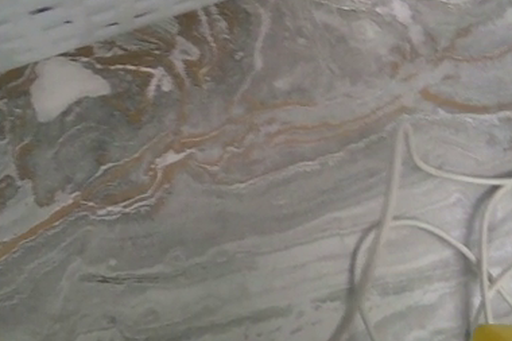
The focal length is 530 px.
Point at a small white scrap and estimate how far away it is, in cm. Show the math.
Position in the image: (62, 81)
Endpoints: (31, 97), (90, 70)
Span in the image = sqrt((90 - 31)^2 + (97 - 70)^2) = 65 px
Real span ≈ 1.8 cm
Distance from the camera = focal length * real span / span in the image = 530 * 1.8 / 65 = 14.7 cm
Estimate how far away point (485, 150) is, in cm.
15.4
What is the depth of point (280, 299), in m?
0.140
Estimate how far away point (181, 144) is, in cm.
14.8
